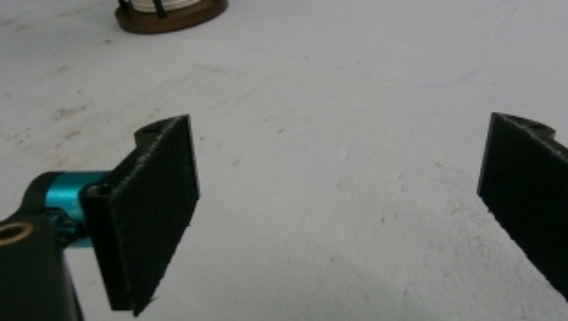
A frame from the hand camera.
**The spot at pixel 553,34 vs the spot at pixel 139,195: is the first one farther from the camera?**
Yes

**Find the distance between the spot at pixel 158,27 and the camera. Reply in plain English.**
The camera is 338mm from the spot at pixel 158,27.

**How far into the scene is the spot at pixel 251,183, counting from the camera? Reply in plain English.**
Approximately 184mm.

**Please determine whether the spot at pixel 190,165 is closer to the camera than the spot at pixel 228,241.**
Yes

